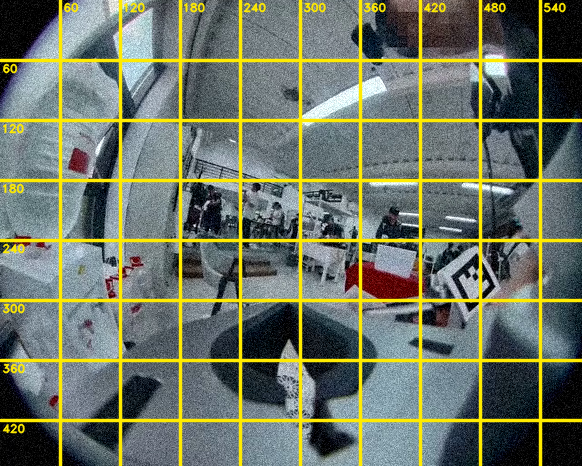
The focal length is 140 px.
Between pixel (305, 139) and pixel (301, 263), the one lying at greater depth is pixel (301, 263).
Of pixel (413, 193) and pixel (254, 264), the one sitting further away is pixel (413, 193).
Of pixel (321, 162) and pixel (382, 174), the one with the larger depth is pixel (321, 162).
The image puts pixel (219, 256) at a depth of 1.17 m.
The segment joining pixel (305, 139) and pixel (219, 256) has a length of 2.77 m.
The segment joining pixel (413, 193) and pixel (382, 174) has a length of 1.90 m.
